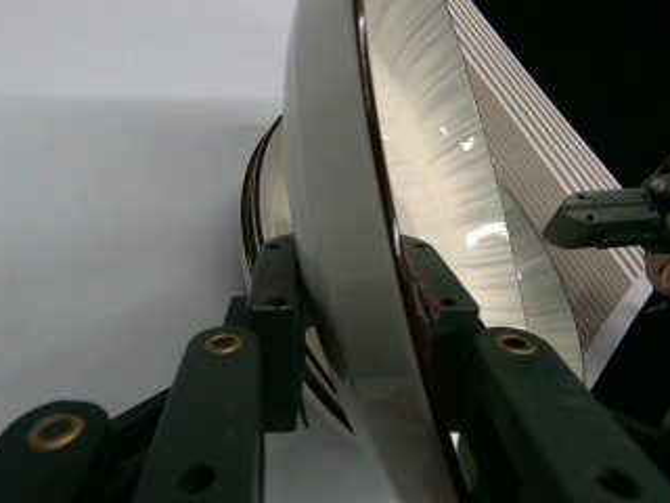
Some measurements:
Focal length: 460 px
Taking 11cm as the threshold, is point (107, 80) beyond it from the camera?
yes
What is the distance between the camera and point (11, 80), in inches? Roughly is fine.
approximately 6in
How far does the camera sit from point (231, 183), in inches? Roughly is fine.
approximately 8in
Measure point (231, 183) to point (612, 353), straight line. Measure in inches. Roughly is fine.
approximately 11in
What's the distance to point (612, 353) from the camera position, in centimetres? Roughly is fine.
approximately 33cm
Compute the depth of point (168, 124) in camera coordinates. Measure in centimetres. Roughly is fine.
approximately 20cm
